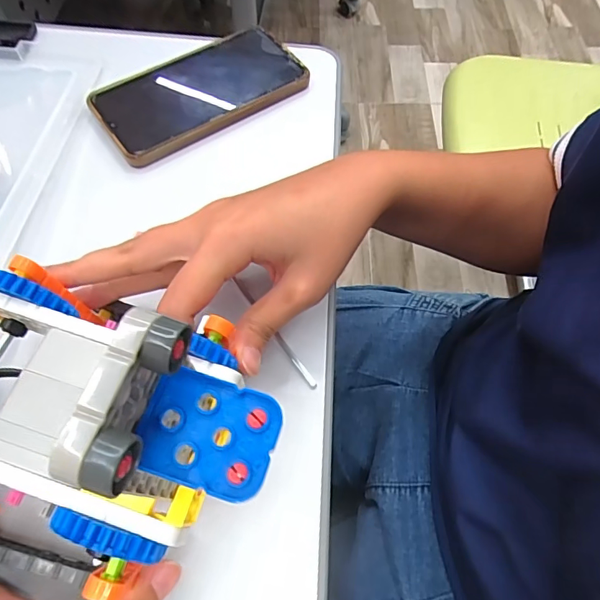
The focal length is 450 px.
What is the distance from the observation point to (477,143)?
2.525 ft

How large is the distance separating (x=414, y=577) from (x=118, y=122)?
403 millimetres

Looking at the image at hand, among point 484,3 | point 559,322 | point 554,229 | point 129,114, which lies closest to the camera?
point 559,322

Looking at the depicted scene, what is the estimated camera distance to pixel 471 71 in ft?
2.49

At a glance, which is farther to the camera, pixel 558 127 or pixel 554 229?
pixel 558 127

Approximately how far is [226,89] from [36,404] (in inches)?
10.75

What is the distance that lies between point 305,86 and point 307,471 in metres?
0.28

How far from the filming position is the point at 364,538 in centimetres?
36.6

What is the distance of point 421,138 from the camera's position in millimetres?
1170

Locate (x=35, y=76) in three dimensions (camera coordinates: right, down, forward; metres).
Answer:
(-0.208, -0.175, 0.353)

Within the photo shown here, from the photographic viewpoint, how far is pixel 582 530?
215 millimetres

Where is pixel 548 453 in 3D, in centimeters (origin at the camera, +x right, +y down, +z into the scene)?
(12.9, 8.0, 23.4)

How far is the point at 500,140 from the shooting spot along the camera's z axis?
0.76 m

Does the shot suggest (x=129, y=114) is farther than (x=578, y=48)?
No

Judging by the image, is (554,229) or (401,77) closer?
(554,229)

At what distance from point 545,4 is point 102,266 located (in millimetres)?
1615

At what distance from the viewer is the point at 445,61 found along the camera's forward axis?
1265mm

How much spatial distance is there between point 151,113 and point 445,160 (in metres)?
0.21

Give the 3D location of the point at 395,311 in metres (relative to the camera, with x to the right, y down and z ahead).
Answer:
(0.098, 0.012, 0.462)

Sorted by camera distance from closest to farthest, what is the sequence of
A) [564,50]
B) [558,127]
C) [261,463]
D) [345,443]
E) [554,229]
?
1. [261,463]
2. [554,229]
3. [345,443]
4. [558,127]
5. [564,50]

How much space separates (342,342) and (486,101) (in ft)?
1.80

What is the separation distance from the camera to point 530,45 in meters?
1.27

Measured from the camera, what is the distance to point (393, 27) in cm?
134.9
